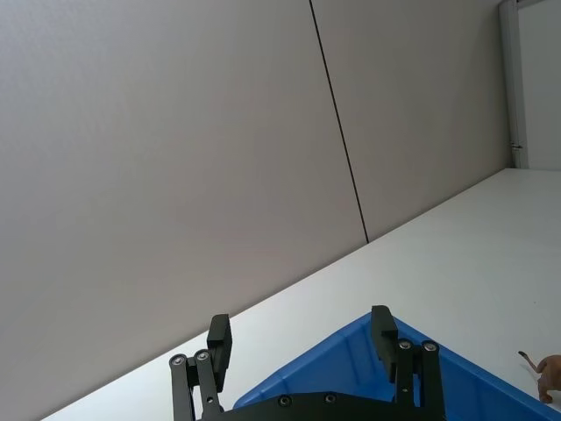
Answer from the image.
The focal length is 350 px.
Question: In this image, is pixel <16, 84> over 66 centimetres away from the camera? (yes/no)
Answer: No.

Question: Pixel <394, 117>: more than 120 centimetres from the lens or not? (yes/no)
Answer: No.

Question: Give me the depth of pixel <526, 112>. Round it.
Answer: Around 72 centimetres.

